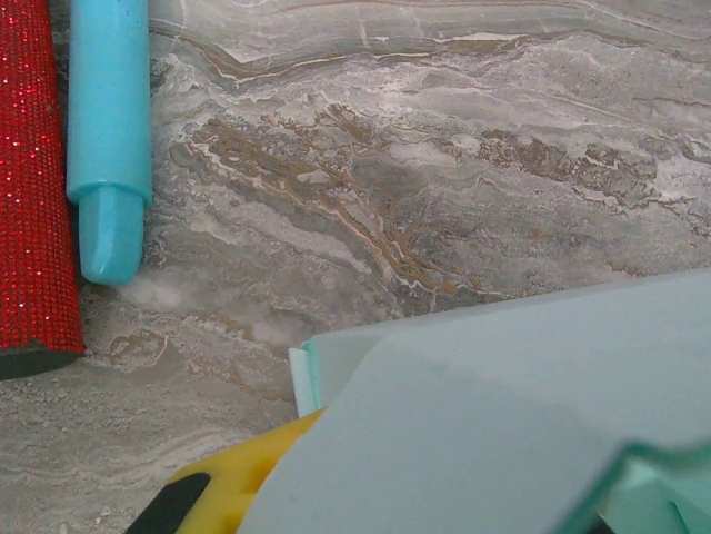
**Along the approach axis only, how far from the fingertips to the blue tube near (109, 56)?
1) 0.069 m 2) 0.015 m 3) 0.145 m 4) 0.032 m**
3

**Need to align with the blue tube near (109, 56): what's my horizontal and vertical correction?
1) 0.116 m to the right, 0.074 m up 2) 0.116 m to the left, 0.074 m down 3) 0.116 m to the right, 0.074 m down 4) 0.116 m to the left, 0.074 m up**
4

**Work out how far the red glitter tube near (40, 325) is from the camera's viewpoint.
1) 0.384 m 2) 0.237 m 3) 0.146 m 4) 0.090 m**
3

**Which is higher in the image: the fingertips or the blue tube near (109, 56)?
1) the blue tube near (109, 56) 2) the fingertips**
1

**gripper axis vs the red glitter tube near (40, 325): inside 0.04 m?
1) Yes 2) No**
2

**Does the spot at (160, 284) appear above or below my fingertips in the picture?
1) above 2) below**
1

